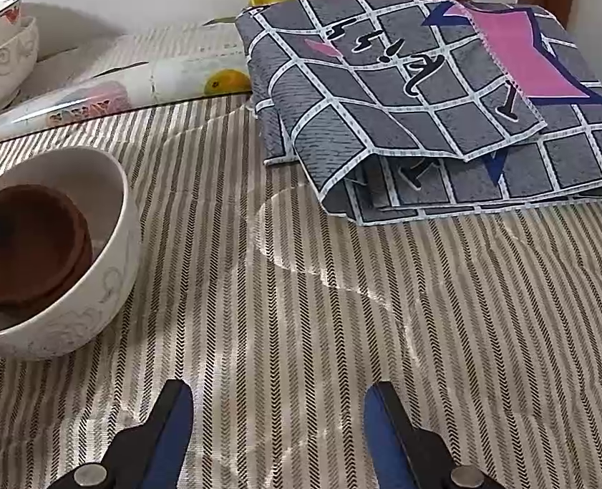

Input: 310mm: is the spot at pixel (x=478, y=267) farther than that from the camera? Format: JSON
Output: {"result": false}
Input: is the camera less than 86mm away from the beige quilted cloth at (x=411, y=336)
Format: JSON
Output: {"result": false}
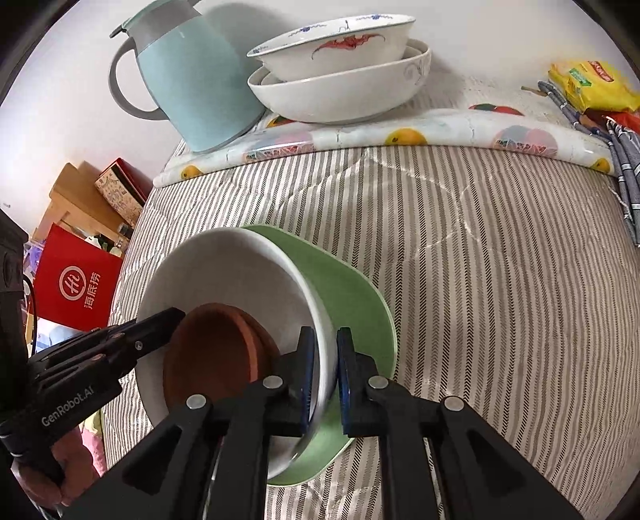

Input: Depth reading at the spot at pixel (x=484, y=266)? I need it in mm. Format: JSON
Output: {"result_mm": 143}
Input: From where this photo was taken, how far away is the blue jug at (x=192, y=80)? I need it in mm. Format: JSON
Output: {"result_mm": 184}
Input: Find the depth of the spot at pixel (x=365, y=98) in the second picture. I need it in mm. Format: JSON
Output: {"result_mm": 161}
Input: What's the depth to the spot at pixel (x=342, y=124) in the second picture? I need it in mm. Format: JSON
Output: {"result_mm": 200}
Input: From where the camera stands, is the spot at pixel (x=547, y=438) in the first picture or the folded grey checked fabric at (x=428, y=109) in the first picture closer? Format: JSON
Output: {"result": "spot at pixel (x=547, y=438) in the first picture"}
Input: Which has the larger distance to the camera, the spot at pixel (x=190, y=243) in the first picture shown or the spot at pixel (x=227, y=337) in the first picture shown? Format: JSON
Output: {"result": "spot at pixel (x=190, y=243) in the first picture shown"}
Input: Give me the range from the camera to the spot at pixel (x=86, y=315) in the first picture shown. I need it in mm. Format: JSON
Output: {"result_mm": 173}
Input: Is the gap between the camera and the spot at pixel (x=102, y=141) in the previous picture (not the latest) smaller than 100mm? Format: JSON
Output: {"result": false}
